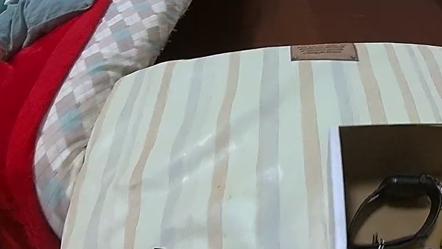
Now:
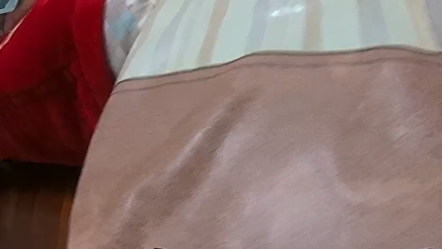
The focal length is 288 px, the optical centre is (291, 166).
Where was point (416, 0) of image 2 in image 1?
[319, 218]
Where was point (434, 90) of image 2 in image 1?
out of view
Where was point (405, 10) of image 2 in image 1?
[304, 236]
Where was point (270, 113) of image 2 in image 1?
out of view
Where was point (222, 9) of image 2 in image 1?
[134, 212]
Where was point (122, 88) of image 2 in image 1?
out of view
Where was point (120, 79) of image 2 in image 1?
out of view
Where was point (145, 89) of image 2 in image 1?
out of view
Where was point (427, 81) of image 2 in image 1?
out of view
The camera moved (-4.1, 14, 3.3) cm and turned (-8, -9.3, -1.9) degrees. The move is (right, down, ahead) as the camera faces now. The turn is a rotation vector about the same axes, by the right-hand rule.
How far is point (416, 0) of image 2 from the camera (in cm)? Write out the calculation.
In image 1: (319, 218)
Lens distortion: too large to triangulate
Depth by eye ≈ 18.2 cm
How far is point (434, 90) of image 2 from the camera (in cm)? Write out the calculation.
In image 1: out of view, so can't triangulate
Depth by eye ≈ 15.2 cm
